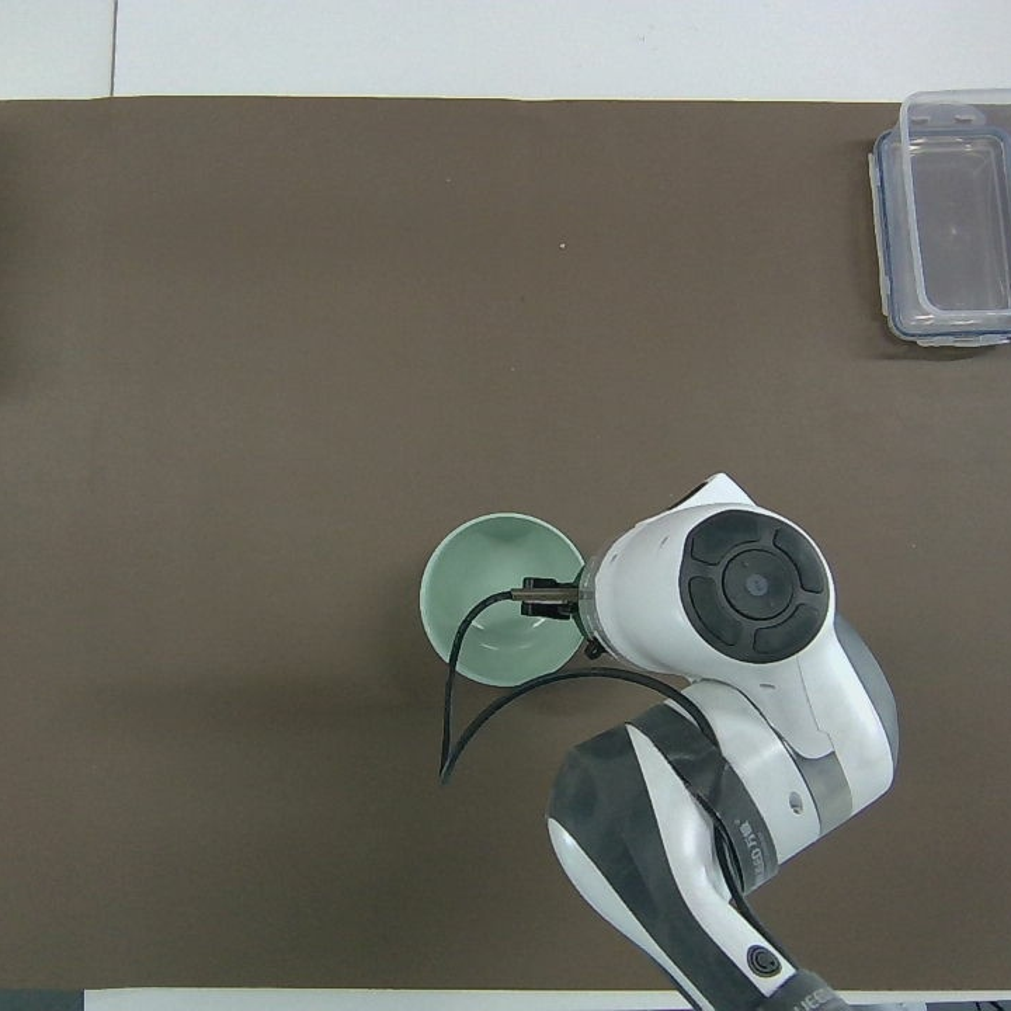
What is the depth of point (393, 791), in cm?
83.4
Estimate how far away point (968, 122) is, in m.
0.889
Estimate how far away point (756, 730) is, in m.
0.455
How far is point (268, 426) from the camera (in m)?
0.874
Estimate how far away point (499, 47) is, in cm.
91.3
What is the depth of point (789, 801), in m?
0.449
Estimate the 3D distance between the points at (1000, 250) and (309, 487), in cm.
66.5
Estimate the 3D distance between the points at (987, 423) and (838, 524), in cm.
16.9
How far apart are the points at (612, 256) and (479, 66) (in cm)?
22.5
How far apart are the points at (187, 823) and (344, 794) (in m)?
0.137
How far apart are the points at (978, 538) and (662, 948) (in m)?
0.575
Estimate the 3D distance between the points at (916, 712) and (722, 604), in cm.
50.5
